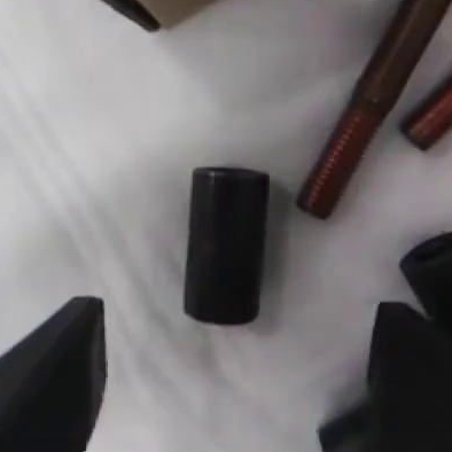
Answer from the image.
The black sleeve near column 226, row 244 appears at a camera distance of 127 mm.
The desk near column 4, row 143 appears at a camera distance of 145 mm.
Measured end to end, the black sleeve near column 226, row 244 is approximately 36 mm.
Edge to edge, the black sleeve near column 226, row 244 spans 18 mm.
